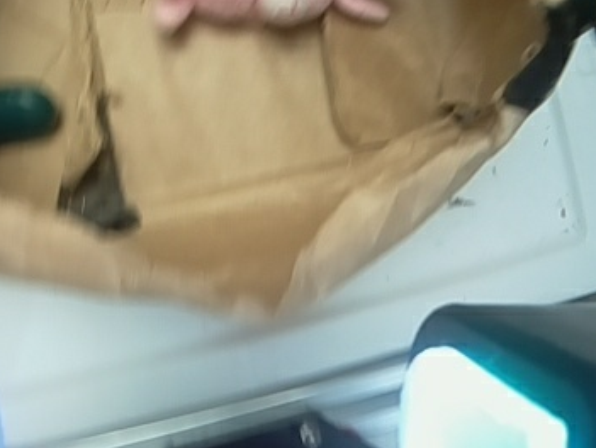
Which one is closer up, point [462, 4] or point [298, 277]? point [298, 277]
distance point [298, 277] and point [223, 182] about 125 mm
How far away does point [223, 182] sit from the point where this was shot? about 254 mm
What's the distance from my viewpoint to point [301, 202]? about 259 mm
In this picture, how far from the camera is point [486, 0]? about 257 mm
